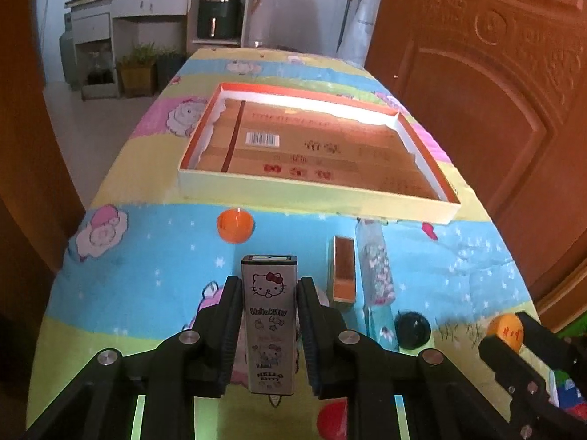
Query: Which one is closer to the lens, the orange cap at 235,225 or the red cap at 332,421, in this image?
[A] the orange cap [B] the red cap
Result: [B] the red cap
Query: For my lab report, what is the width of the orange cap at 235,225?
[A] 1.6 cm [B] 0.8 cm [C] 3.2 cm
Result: [C] 3.2 cm
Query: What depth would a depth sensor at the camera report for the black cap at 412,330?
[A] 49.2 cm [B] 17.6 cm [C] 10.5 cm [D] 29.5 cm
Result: [B] 17.6 cm
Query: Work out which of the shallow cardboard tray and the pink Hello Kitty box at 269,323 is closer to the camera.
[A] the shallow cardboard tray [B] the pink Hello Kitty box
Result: [B] the pink Hello Kitty box
